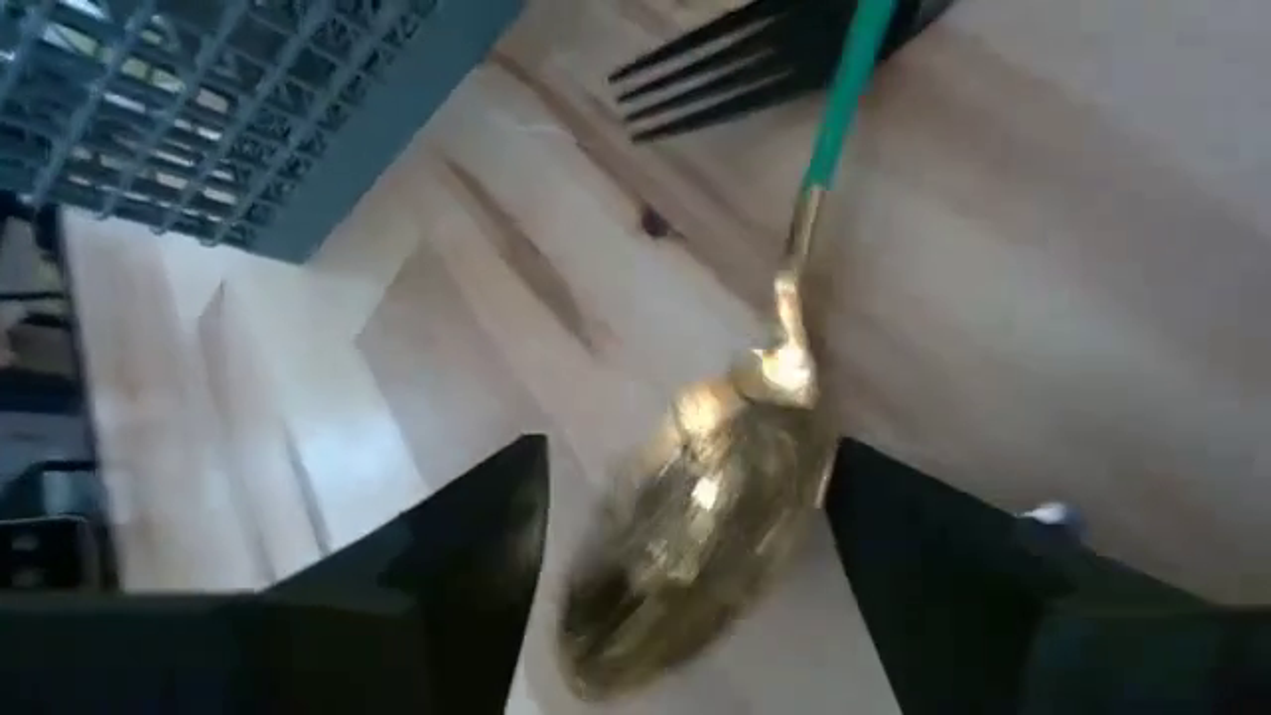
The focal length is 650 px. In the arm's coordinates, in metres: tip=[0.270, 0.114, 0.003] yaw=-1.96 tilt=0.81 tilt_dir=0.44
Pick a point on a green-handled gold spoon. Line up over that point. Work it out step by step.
Green-handled gold spoon: pixel (717, 495)
Where the gripper would land: (725, 464)
Error right in the picture: about -0.002 m
Error up in the picture: about -0.005 m
Picture right, in the arm's axes = (cos(yaw), sin(yaw)) = (cos(-1.96), sin(-1.96)) = (-0.379, -0.925)
Picture up, in the arm's axes = (-sin(yaw), cos(yaw)) = (0.925, -0.379)
Move = error right * picture right + error up * picture up = -0.002 * (-0.379, -0.925) + (-0.005) * (0.925, -0.379) = (-0.004, 0.004) m
Target = tip + move = (0.270, 0.114) + (-0.004, 0.004) = (0.266, 0.118) m
Length of the move = sqrt((-0.004)^2 + 0.004^2) = 0.006 m
Lined up to begin with (within 0.02 m)? 0.006 < 0.02, so yes
